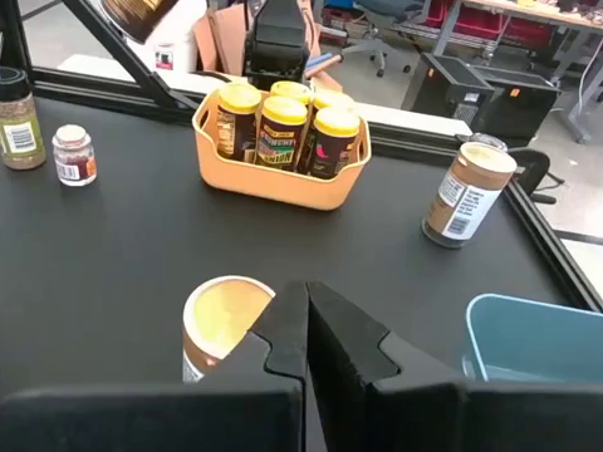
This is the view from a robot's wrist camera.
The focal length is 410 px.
**Which is nearer to the camera, would you say: the spot at pixel (251, 318) or the spot at pixel (503, 360)?**
the spot at pixel (251, 318)

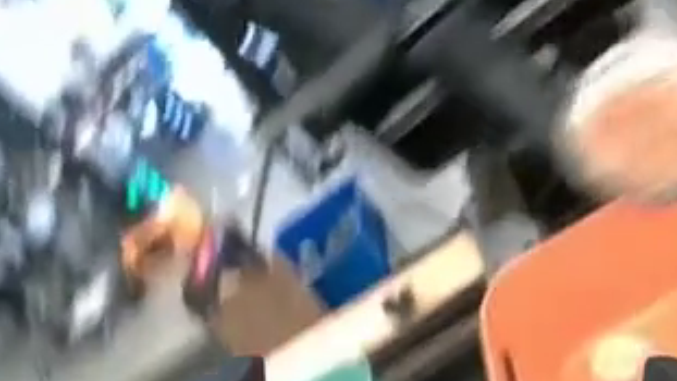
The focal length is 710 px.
**Which is nearer to the camera, would you say: the spot at pixel (543, 227) or the spot at pixel (164, 51)?**
the spot at pixel (543, 227)

